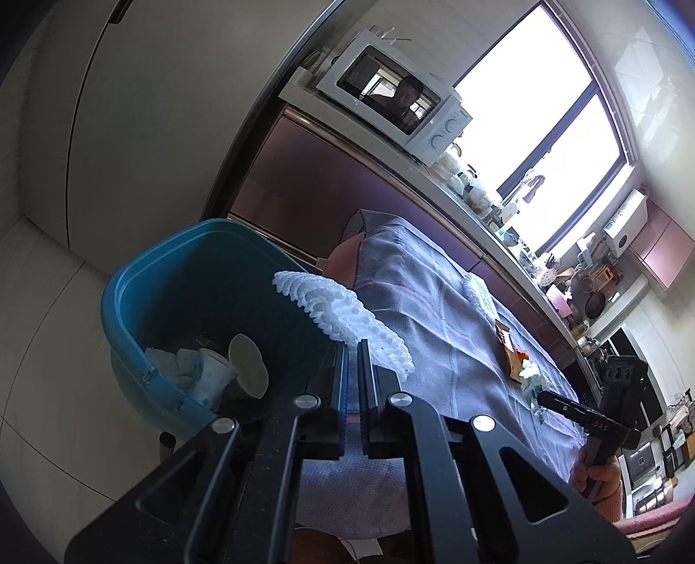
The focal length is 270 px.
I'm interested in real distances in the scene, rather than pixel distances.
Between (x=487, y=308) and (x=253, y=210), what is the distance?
58.7 centimetres

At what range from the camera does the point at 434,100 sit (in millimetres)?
637

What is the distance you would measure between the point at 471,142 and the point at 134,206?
1.460 meters

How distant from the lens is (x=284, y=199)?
640 millimetres

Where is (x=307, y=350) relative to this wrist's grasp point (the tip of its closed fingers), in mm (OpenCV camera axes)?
(-49, 46, 171)

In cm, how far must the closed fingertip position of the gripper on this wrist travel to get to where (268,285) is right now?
19.3

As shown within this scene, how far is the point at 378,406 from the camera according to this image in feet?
0.267

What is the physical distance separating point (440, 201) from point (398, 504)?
2.225 feet

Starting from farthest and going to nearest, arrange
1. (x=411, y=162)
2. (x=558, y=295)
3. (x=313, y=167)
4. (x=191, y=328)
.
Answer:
1. (x=558, y=295)
2. (x=411, y=162)
3. (x=313, y=167)
4. (x=191, y=328)

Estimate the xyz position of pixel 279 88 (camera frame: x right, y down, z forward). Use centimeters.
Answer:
(-15.4, -41.8, 45.7)

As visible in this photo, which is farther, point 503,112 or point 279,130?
point 503,112

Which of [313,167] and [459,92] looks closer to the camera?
[313,167]

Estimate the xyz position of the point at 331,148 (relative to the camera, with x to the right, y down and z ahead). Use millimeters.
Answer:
(-43, -303, 560)

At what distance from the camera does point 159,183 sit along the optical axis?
0.473m

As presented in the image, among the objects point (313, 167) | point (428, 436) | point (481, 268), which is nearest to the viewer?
point (428, 436)

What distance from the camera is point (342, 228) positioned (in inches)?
27.63

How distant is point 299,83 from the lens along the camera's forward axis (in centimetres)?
49.4

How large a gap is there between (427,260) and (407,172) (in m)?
0.317

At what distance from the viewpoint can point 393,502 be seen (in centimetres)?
11.7

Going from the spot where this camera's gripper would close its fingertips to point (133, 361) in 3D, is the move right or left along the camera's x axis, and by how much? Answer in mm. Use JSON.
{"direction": "left", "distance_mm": 135}

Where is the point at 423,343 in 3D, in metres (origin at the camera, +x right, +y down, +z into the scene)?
(0.067, 0.058, 0.237)

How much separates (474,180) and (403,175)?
783mm

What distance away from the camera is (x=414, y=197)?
25.65 inches

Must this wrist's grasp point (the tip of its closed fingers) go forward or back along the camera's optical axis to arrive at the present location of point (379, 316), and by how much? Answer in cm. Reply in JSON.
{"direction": "forward", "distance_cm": 10.8}

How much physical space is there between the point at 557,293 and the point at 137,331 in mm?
1975

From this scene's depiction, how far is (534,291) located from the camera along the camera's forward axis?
0.927 meters

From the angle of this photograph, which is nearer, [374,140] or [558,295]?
[374,140]
